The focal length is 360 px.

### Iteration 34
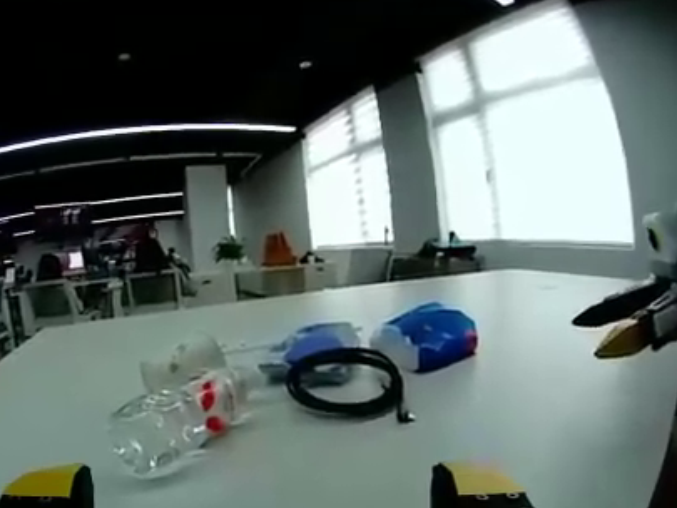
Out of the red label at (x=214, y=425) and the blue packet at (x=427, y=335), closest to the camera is the red label.
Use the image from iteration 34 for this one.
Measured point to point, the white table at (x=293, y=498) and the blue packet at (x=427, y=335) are 30.2 centimetres apart.
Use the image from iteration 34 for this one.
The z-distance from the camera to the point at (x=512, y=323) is 63.9 centimetres.

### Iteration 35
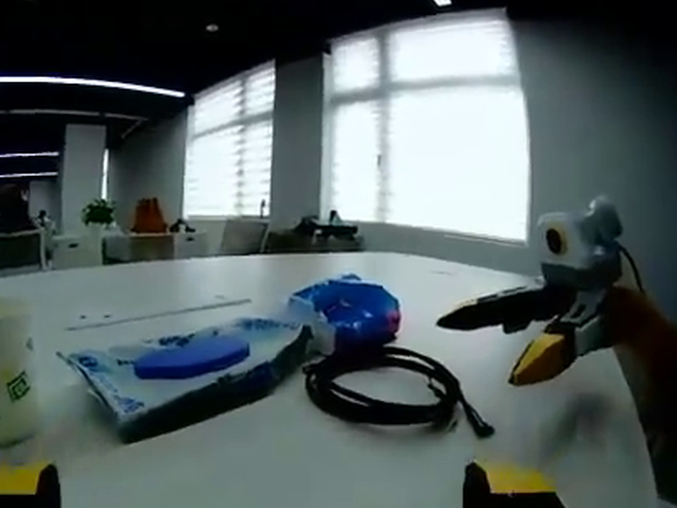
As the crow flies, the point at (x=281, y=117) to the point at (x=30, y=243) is 247.0 centimetres.
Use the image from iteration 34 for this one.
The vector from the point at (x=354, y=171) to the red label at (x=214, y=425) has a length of 391.8 centimetres.
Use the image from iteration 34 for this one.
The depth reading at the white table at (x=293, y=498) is 19.4 centimetres.
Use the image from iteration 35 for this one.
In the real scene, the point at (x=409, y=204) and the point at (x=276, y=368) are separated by 242.3 centimetres, point to point.
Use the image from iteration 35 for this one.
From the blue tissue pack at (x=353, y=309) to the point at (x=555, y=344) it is 23.3 centimetres.
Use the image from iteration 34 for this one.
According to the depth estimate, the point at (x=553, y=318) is 63.8 centimetres from the camera.
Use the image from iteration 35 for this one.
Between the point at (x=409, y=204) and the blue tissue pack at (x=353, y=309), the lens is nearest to the blue tissue pack at (x=353, y=309).
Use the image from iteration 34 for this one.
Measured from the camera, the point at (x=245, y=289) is 355.5 centimetres away.
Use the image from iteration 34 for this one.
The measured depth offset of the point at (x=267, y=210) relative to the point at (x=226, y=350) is 494.5 centimetres.
